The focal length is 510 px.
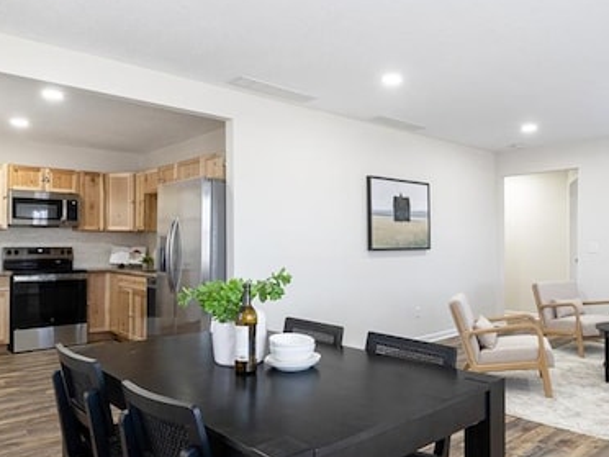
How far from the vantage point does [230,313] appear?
1.93m

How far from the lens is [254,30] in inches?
129

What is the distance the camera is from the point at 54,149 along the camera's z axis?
273 inches

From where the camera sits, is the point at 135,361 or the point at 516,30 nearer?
the point at 135,361

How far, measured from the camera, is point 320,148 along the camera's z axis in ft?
16.9

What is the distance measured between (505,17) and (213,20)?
174cm

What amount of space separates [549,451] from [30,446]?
3.18 meters

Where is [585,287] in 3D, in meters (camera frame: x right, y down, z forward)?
(3.65, 0.76, 6.23)

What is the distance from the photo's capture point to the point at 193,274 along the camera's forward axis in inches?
178

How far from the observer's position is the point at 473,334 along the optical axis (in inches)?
154

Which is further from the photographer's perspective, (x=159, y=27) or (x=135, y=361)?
(x=159, y=27)

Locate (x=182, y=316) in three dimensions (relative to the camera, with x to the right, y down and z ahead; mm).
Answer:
(-1109, 823, 4755)

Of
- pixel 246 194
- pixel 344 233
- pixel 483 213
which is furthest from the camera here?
pixel 483 213

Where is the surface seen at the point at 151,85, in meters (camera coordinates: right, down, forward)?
(-1.16, -1.09, 4.07)

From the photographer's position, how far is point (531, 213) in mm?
8341

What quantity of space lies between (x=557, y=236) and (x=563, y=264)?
466 millimetres

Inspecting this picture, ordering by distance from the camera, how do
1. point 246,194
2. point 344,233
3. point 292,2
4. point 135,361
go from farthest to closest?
1. point 344,233
2. point 246,194
3. point 292,2
4. point 135,361

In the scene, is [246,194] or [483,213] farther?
[483,213]

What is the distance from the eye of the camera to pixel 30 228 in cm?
675

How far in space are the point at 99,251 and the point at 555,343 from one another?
6154 mm

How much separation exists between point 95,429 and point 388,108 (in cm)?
416

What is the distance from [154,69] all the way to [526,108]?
138 inches

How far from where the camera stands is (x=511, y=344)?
4.06m
